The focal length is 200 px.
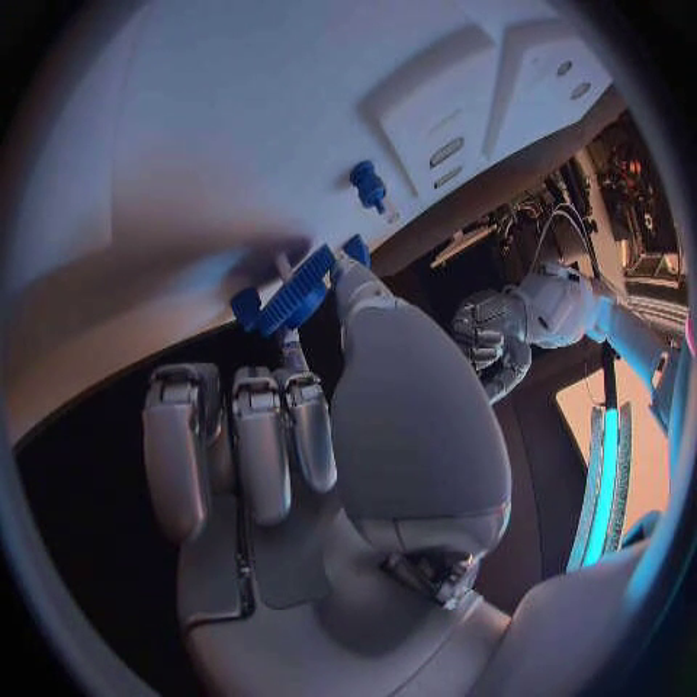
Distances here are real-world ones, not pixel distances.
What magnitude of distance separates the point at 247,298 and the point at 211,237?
0.062 m

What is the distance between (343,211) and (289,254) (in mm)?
42

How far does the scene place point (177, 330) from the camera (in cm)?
10.4

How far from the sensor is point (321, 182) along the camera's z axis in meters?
0.078

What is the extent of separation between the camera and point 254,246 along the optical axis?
0.092 meters

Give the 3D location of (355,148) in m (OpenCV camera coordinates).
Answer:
(0.005, -0.067, 0.067)

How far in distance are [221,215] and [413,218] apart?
0.643 ft

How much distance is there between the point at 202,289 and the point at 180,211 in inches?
2.09

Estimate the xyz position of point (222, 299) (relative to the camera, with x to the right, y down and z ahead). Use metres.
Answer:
(-0.081, -0.026, 0.117)

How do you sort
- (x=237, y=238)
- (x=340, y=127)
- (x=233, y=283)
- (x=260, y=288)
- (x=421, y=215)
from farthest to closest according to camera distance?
(x=421, y=215) > (x=260, y=288) > (x=233, y=283) > (x=237, y=238) > (x=340, y=127)

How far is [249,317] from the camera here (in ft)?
0.414

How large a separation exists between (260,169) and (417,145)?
70 millimetres

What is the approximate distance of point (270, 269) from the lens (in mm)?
125

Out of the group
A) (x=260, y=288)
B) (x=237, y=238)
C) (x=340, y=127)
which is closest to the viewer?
(x=340, y=127)

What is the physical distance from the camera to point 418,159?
8.0 cm

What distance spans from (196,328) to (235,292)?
4.0cm

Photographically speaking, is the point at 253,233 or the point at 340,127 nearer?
the point at 340,127

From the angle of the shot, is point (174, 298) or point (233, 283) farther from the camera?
point (233, 283)

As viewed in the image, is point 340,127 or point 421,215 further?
point 421,215

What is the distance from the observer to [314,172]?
6.9 cm

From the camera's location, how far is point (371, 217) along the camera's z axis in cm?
13.9

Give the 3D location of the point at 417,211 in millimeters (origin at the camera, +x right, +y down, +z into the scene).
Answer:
(77, -112, 176)

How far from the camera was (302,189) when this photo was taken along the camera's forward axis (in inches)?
2.98
